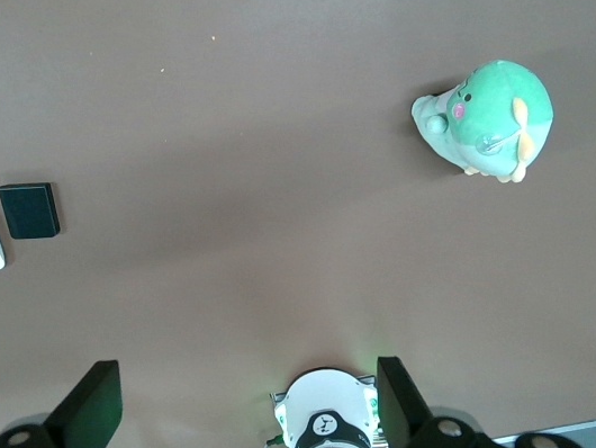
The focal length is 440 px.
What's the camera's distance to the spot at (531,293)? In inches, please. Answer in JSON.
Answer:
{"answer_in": 28.9}
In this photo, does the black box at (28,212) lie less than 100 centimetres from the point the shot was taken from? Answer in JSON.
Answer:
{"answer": true}
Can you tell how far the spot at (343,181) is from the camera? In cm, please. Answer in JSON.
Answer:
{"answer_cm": 65.1}
